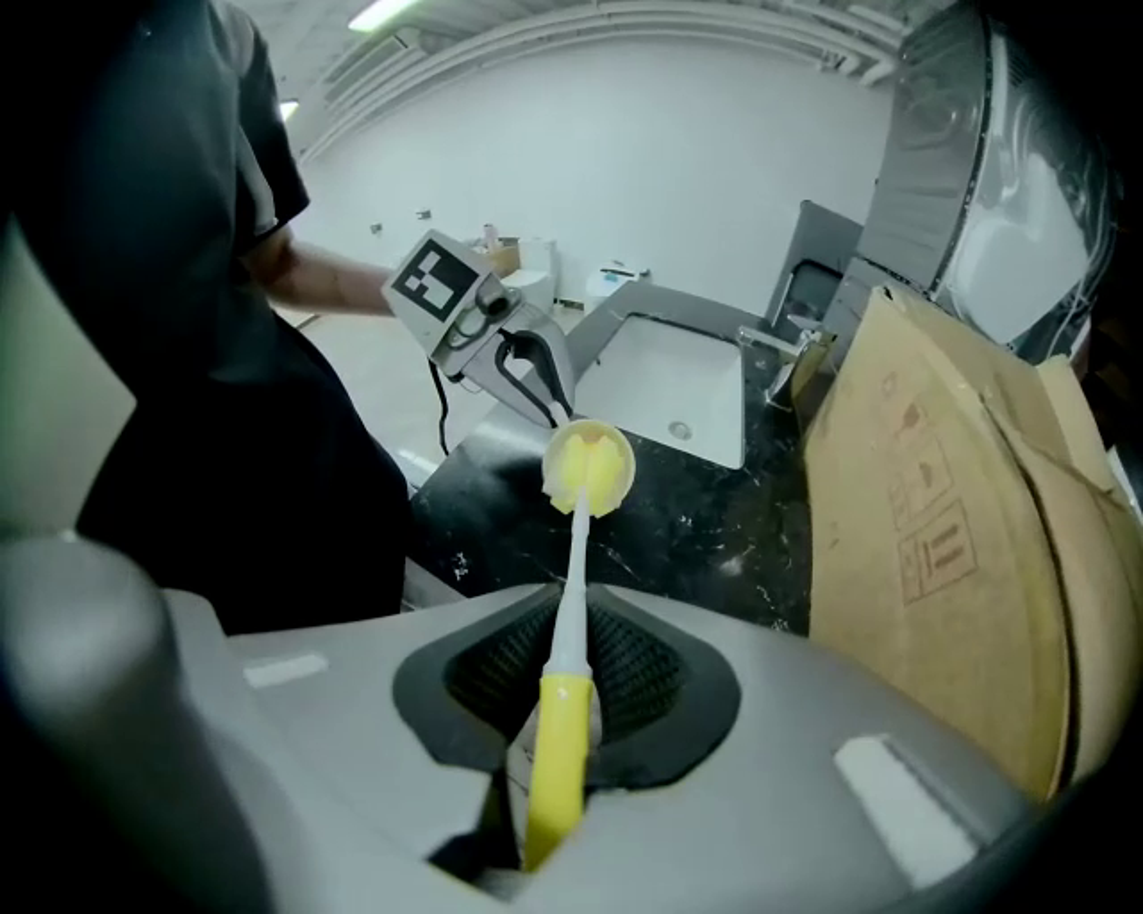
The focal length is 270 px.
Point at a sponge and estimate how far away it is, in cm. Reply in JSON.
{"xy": [588, 470], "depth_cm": 18.1}
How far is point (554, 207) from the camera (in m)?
1.96
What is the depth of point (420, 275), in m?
0.17
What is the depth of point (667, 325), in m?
0.64
